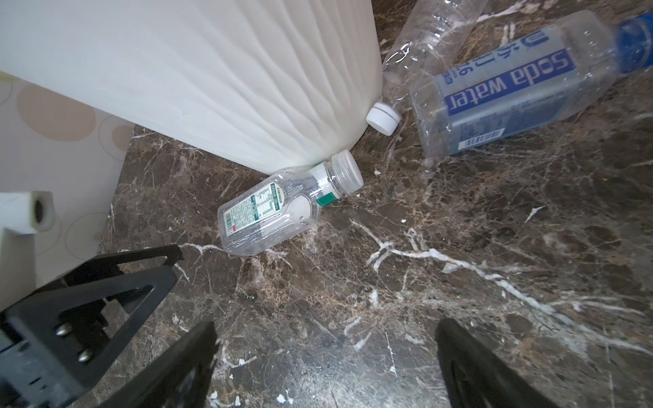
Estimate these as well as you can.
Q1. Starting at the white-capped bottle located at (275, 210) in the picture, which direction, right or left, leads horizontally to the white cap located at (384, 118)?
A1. Right

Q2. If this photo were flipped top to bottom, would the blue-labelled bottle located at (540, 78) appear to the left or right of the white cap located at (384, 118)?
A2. Right

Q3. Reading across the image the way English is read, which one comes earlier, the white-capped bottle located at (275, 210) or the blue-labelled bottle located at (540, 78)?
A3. The white-capped bottle

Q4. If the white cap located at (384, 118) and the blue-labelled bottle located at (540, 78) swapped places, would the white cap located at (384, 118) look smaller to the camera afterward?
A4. No

